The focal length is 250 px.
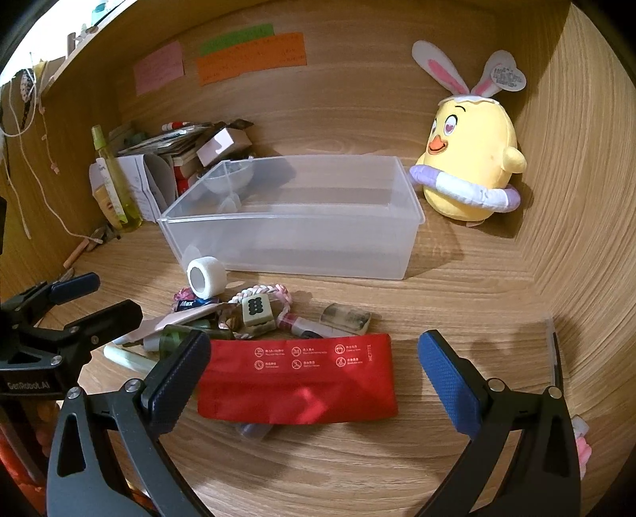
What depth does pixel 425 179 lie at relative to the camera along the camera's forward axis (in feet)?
0.837

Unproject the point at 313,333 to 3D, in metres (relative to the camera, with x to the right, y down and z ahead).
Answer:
(0.000, 0.053, 0.184)

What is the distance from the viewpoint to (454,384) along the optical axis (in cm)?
7.2

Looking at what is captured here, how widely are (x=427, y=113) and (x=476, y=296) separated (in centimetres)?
29.6

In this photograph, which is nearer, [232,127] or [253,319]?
[253,319]

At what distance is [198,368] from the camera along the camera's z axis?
0.296ft

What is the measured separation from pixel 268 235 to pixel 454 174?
216 mm

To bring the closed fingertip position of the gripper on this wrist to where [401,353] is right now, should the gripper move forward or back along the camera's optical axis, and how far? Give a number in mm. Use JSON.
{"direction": "forward", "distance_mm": 48}

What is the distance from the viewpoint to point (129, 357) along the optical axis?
6.59 inches

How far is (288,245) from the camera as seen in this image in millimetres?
224

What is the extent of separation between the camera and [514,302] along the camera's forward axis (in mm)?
192

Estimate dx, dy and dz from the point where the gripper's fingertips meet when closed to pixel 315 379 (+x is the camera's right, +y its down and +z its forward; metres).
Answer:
(0.000, 0.032, 0.006)

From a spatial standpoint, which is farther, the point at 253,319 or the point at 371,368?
the point at 253,319

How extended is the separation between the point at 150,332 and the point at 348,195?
30.0cm

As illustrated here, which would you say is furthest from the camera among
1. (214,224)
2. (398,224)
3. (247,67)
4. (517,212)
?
(247,67)

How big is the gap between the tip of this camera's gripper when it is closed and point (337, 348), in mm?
26

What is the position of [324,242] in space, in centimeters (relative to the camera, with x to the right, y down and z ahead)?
(0.9, -1.9, 21.5)

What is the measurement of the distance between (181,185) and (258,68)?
245mm

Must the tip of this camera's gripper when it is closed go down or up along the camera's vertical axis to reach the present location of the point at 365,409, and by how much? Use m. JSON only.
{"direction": "down", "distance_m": 0.049}

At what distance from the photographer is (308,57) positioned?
288 mm

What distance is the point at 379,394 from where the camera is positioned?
0.129 metres

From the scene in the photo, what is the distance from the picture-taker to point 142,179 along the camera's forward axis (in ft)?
1.016

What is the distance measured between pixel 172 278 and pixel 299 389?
0.220 meters

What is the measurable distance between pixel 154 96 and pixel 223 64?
184 millimetres

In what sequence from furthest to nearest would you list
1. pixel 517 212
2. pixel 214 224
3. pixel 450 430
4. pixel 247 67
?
pixel 247 67 → pixel 517 212 → pixel 214 224 → pixel 450 430

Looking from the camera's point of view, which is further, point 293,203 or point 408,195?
point 293,203

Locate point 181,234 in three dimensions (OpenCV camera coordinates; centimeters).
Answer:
(-13.8, -3.2, 23.1)
